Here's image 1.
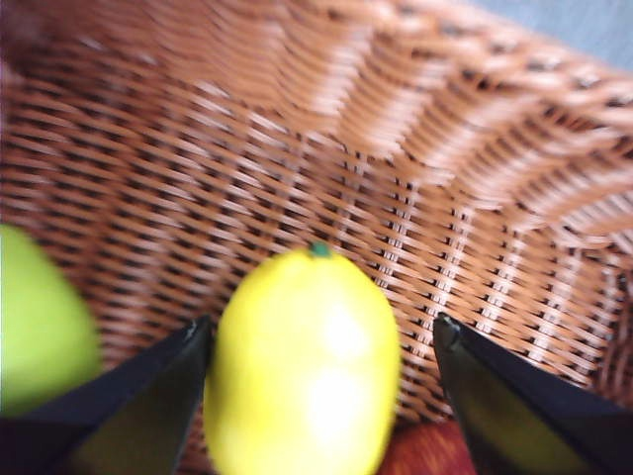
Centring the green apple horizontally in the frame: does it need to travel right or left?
right
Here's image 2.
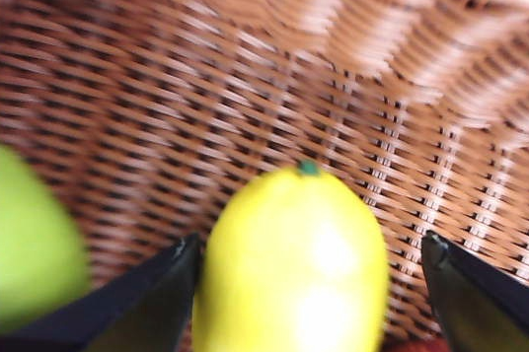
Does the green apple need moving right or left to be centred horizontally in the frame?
right
